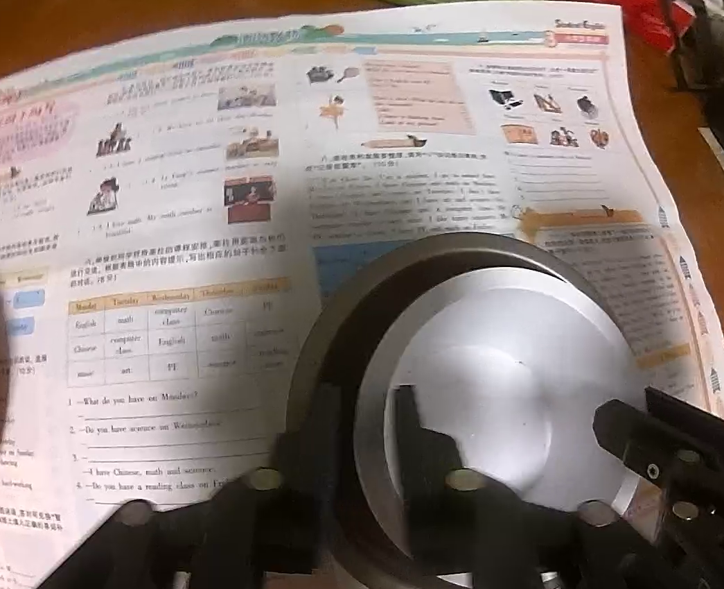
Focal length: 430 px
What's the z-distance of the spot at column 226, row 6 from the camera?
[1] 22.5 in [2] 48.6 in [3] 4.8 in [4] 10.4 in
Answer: [4] 10.4 in
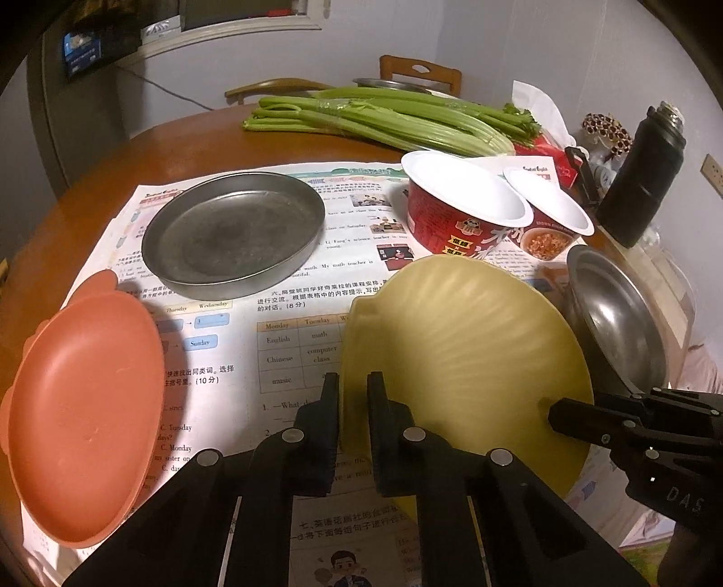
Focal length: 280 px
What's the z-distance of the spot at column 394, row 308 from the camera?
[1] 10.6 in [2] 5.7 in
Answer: [2] 5.7 in
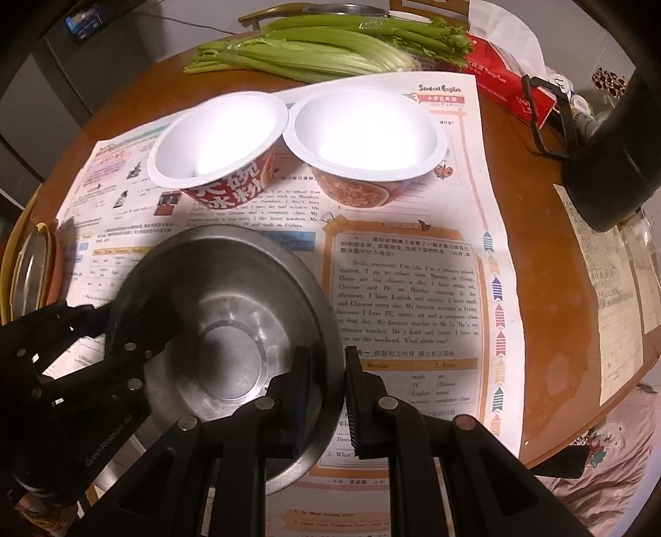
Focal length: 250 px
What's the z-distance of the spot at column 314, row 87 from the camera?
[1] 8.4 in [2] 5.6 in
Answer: [1] 8.4 in
